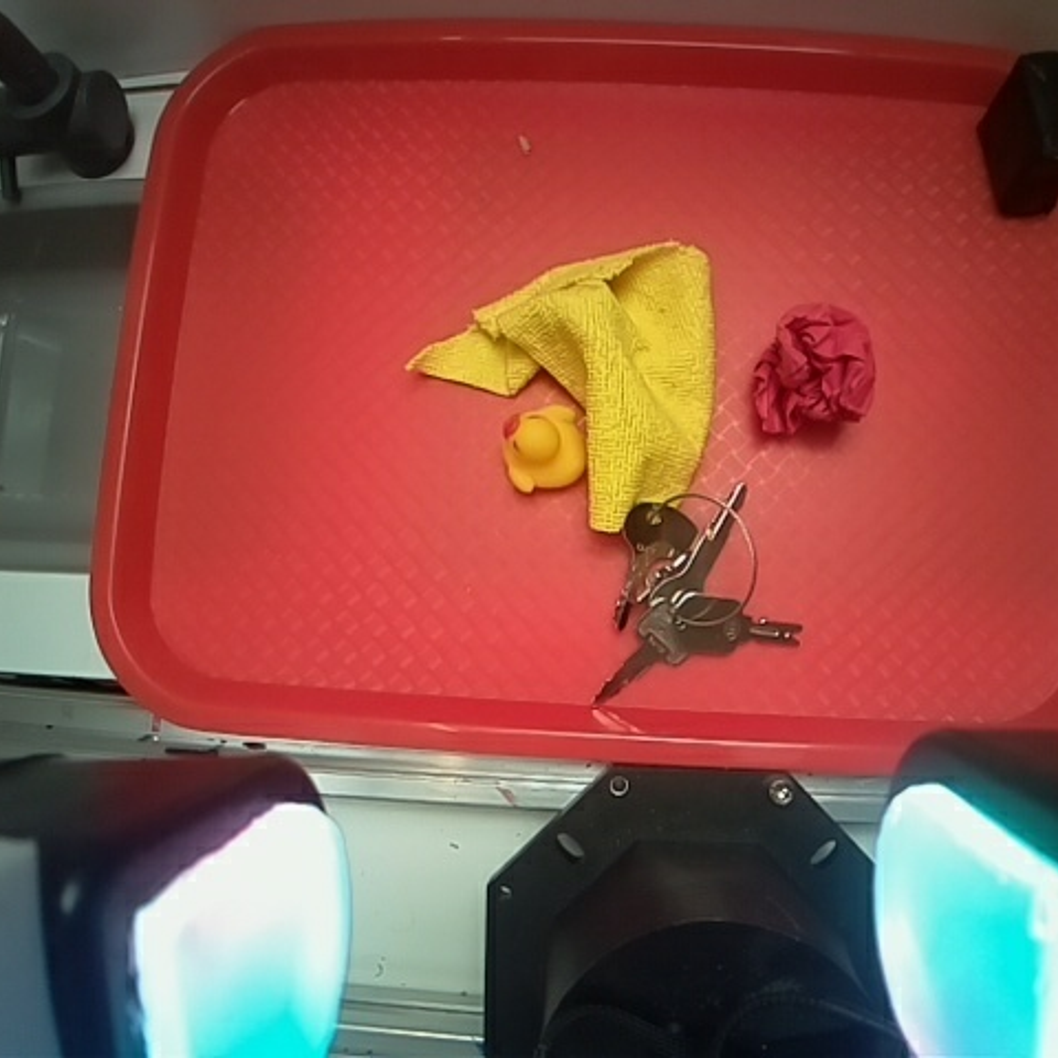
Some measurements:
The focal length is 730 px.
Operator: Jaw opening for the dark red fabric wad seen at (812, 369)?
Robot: About 1.8 in, judging by the image.
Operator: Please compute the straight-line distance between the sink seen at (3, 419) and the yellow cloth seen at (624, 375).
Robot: It comes to 11.1 in.
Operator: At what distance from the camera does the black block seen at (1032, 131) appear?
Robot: Depth: 10.5 in.
